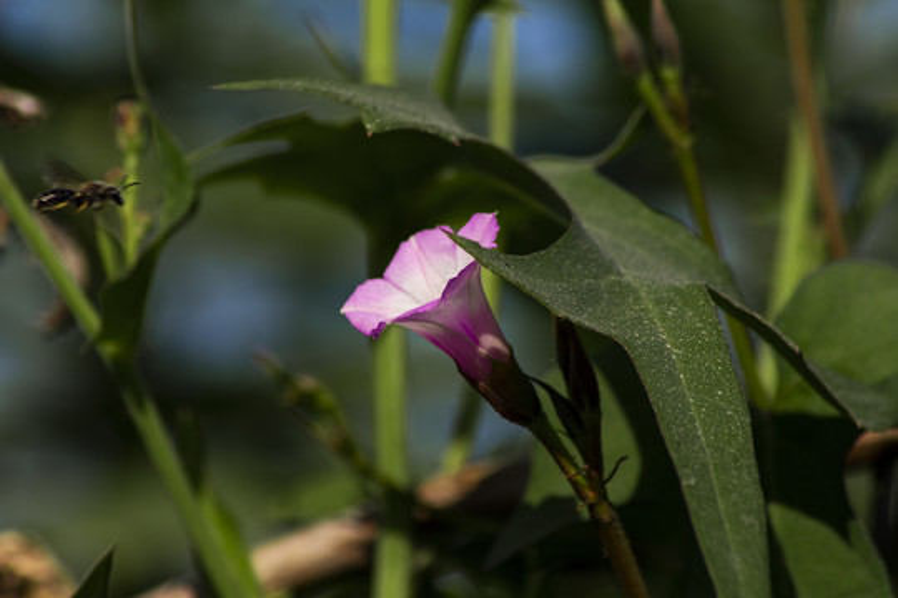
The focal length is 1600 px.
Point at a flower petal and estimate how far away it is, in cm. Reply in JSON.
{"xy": [418, 274], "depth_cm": 14.6}
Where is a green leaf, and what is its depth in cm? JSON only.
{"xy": [396, 178], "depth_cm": 19.1}
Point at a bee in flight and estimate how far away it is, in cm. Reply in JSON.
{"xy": [75, 190], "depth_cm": 16.9}
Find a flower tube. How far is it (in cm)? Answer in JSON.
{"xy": [448, 313], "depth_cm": 14.3}
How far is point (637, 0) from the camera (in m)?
0.183
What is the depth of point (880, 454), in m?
0.191
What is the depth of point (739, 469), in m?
0.126
